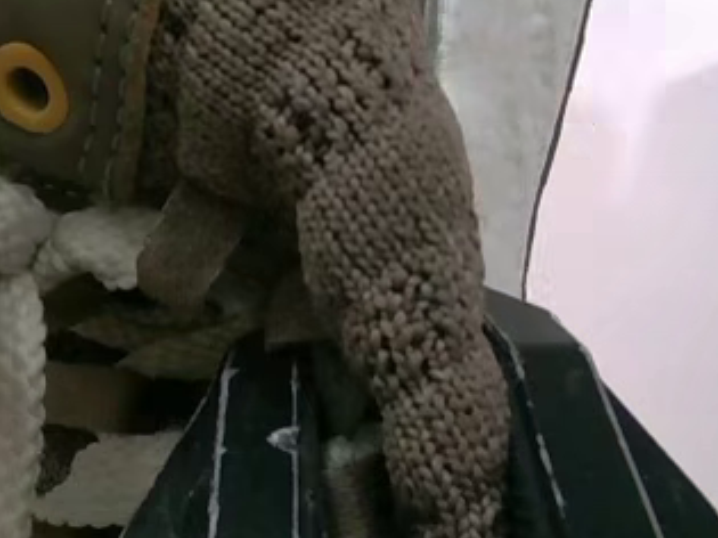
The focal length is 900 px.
Operator: Point (83,333) farther than point (500,488) by in millimetres? Roughly is fine.
Robot: Approximately 22 millimeters
Operator: So how far away from us is point (454,527) in this picture in millimetres? Roughly is fine.
Robot: Approximately 67 millimeters
Operator: What's the spatial distance between point (83,333) and point (500,488) in millimetres? Roughly is fine.
Robot: Approximately 46 millimeters
Operator: Q: distance between point (238,265) and point (454,527) in millimetres? Roughly is fine.
Robot: Approximately 32 millimeters
Operator: Based on this photo, what's the distance between point (245,69) and point (94,181) in millimetres? Roughly is fine.
Robot: Approximately 21 millimeters
Operator: Camera distance of point (245,69) in millimetres? Roughly is fine.
Robot: Approximately 70 millimeters
